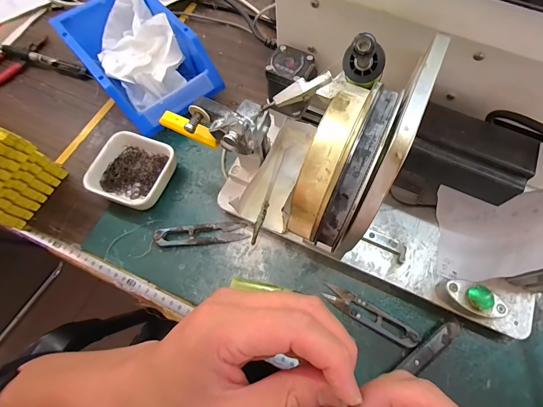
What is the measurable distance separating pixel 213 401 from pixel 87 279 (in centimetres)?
106.9

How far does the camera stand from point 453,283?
0.934ft

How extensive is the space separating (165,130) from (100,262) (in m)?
0.17

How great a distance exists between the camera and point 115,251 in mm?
364

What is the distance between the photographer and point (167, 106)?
15.13 inches

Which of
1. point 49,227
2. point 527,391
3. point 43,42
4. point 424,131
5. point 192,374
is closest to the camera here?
point 192,374

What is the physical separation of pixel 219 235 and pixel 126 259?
103mm

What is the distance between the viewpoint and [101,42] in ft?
1.40

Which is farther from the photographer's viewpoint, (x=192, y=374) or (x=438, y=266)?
(x=438, y=266)

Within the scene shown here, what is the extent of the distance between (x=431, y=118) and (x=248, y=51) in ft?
1.05

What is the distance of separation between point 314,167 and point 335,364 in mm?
104

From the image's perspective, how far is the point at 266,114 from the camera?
0.29m

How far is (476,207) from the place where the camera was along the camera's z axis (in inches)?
12.81

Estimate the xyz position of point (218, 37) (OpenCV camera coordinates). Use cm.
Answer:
(-8.0, -25.9, 48.2)

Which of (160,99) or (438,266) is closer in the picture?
(438,266)

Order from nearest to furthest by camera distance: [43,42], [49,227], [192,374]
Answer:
[192,374] < [49,227] < [43,42]

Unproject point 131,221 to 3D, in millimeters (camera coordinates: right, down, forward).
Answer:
(-159, 19, 374)

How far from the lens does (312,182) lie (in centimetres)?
18.7

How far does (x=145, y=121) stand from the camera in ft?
1.25

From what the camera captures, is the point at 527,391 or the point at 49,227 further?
the point at 49,227

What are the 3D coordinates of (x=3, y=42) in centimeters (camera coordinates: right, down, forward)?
(-39.3, -24.0, 48.8)

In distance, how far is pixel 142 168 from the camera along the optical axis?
1.281 feet

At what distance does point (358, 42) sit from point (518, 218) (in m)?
0.27
